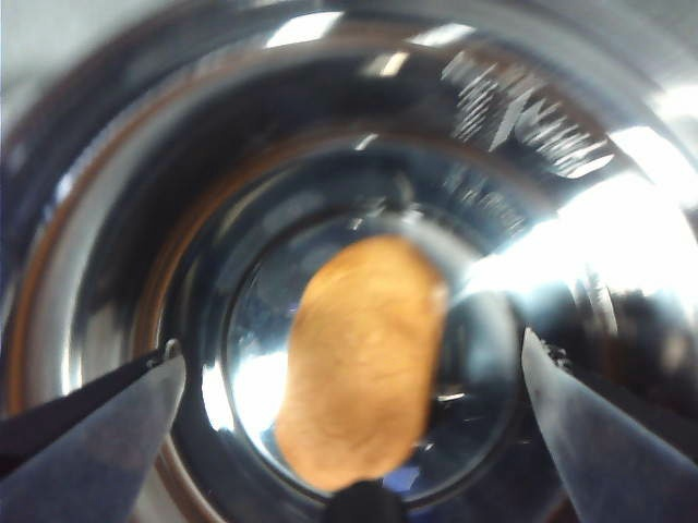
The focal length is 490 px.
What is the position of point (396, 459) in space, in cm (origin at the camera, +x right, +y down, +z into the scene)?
(1.2, 6.3, 15.5)

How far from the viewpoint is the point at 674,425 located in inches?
3.55

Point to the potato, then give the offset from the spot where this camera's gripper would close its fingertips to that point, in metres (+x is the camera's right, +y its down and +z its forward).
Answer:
(362,359), offset (0.002, 0.006, 0.026)

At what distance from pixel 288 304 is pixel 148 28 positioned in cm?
12.3

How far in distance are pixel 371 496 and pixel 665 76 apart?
133mm

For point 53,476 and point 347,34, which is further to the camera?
point 347,34

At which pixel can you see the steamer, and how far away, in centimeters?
[546,141], 16.9 centimeters

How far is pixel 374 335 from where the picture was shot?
6.35 inches

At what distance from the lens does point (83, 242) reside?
0.165 meters

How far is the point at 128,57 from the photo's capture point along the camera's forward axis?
0.494 feet

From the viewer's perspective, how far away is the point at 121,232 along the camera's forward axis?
177mm

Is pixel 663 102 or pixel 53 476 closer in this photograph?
pixel 53 476

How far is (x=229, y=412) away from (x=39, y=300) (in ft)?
0.302

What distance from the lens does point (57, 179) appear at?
15.6 centimetres

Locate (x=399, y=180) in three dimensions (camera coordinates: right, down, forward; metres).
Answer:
(0.018, -0.035, 0.213)

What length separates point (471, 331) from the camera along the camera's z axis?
21.6 centimetres

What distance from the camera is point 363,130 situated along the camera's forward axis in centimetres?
19.2

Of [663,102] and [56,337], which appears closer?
[663,102]

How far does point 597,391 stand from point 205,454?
0.159 metres
